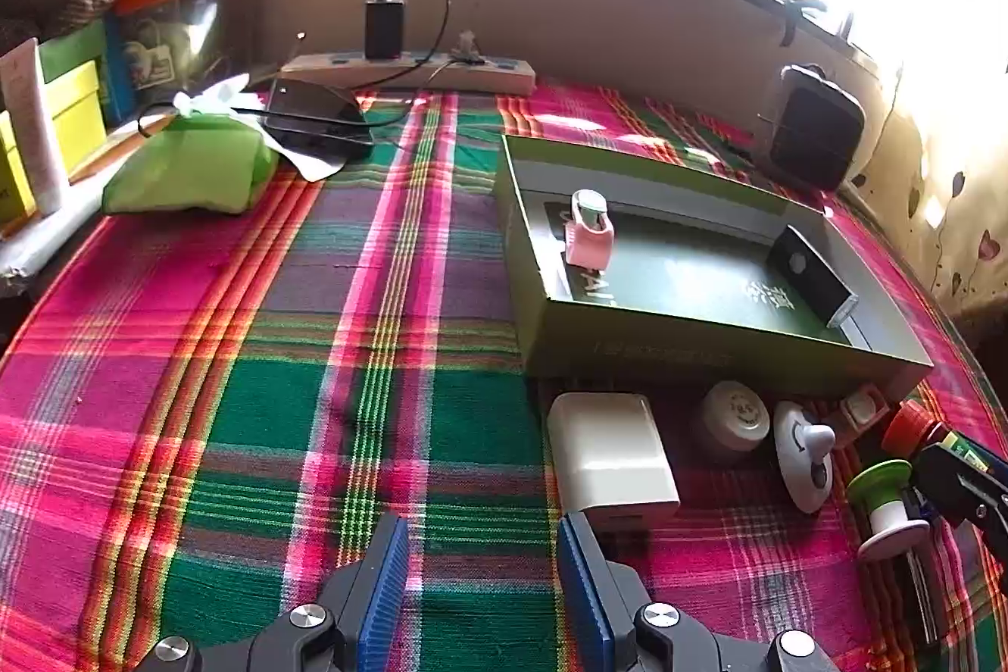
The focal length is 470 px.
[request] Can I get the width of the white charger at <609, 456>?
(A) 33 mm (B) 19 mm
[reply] A
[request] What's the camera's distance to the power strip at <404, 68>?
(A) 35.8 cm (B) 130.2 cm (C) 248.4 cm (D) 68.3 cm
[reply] A
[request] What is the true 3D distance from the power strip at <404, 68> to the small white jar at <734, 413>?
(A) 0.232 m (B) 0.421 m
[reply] B
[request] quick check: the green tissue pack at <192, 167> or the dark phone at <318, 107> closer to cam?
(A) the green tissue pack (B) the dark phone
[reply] A
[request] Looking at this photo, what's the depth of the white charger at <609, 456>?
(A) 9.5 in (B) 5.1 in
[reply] B
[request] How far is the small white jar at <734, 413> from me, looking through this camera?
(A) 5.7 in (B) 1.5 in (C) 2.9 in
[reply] A
